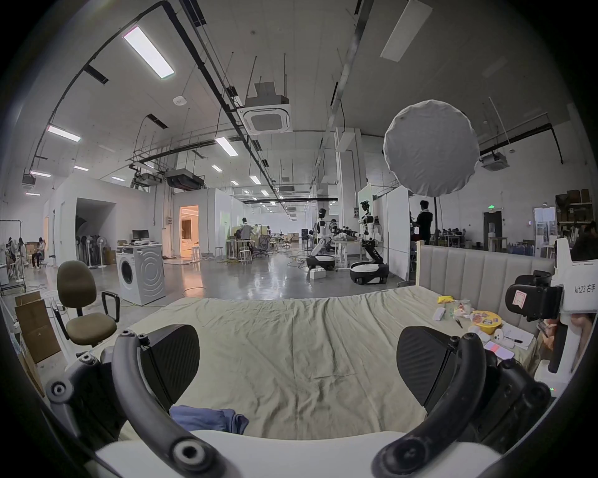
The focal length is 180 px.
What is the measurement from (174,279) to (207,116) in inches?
210.73

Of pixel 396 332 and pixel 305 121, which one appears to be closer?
pixel 396 332

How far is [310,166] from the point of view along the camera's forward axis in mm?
8267

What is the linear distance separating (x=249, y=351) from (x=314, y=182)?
8.280 m

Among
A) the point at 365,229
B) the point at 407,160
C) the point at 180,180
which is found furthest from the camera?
the point at 180,180

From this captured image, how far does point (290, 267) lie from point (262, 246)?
7.421 feet

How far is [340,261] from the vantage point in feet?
16.197

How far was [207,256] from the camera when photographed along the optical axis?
261.78 inches

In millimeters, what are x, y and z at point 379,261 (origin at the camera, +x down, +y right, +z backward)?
(410, 1503, -3090)

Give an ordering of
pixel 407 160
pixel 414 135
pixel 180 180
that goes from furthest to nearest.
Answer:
1. pixel 180 180
2. pixel 407 160
3. pixel 414 135

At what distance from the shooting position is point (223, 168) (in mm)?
7579

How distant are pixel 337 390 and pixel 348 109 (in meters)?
6.805

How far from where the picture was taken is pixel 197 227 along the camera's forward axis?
686.7cm

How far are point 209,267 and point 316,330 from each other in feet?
16.963

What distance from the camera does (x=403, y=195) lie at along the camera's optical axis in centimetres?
277.1

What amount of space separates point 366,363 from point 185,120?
7.574m

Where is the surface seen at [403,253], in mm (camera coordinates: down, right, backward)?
(252, 1915, -2885)

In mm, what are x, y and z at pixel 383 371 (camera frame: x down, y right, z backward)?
(454, 288, -453)

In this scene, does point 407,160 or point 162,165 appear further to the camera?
point 162,165

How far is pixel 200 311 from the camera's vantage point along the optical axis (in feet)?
3.167

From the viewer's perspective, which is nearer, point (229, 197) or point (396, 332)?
point (396, 332)

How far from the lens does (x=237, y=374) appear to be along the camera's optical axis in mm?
469

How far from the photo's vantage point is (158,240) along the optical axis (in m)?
5.908
